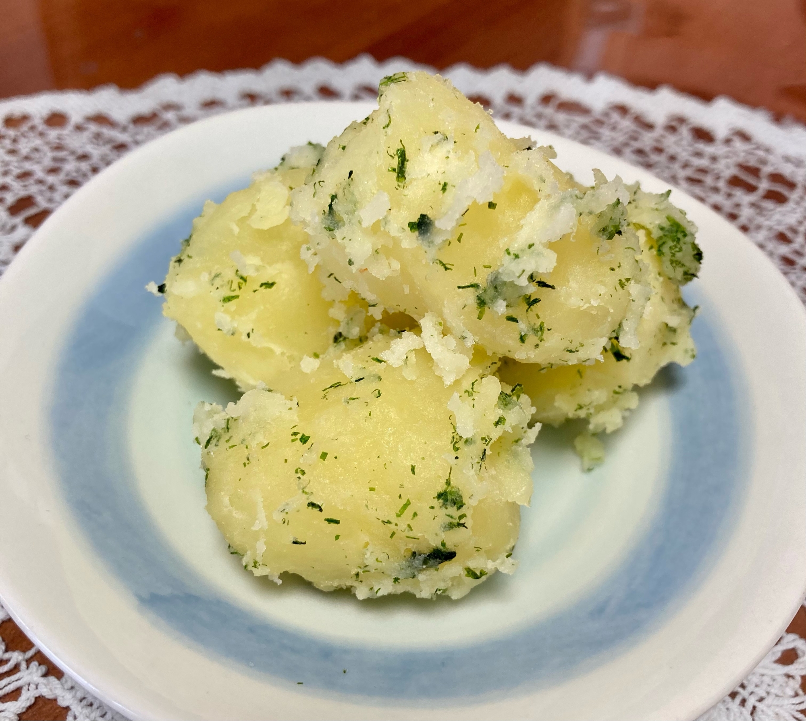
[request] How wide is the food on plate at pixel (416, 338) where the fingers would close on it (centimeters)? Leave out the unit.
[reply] 9.8
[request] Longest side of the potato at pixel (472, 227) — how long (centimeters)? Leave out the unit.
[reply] 6.6
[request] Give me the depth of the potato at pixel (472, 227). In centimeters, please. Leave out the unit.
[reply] 19.9
